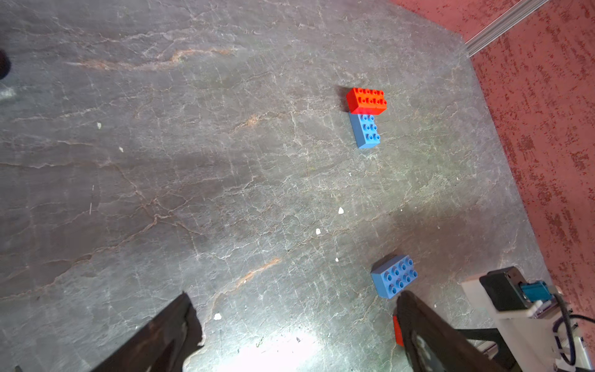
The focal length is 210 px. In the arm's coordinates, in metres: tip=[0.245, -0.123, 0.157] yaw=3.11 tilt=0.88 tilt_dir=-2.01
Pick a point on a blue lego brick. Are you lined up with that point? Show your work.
Blue lego brick: pixel (395, 274)
Going straight down, the gripper lands at: (236, 277)
Gap right in the image: about 0.207 m
Gap up in the image: about -0.002 m
Image right, in the arm's axes = (cos(yaw), sin(yaw)) = (cos(3.11), sin(3.11)) = (-1.000, 0.032)
Image up, in the arm's axes = (-sin(yaw), cos(yaw)) = (-0.032, -1.000)
Move = gap right * image right + gap up * image up = 0.207 * (-1.000, 0.032) + (-0.002) * (-0.032, -1.000) = (-0.207, 0.009) m
Goal = tip + move = (0.245, -0.123) + (-0.207, 0.009) = (0.038, -0.114) m
Length of the move = sqrt((-0.207)^2 + 0.009^2) = 0.207 m
Lined up (within 0.02 m)? 0.207 >= 0.02, so no
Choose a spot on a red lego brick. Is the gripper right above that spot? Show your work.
Red lego brick: pixel (366, 101)
Going straight down, the gripper lands at: (236, 277)
Gap right in the image: about 0.172 m
Gap up in the image: about 0.233 m
Image right, in the arm's axes = (cos(yaw), sin(yaw)) = (cos(3.11), sin(3.11)) = (-1.000, 0.032)
Image up, in the arm's axes = (-sin(yaw), cos(yaw)) = (-0.032, -1.000)
Move = gap right * image right + gap up * image up = 0.172 * (-1.000, 0.032) + 0.233 * (-0.032, -1.000) = (-0.179, -0.227) m
Goal = tip + move = (0.245, -0.123) + (-0.179, -0.227) = (0.066, -0.350) m
Length of the move = sqrt((-0.179)^2 + (-0.227)^2) = 0.289 m
Lined up (within 0.02 m)? 0.289 >= 0.02, so no
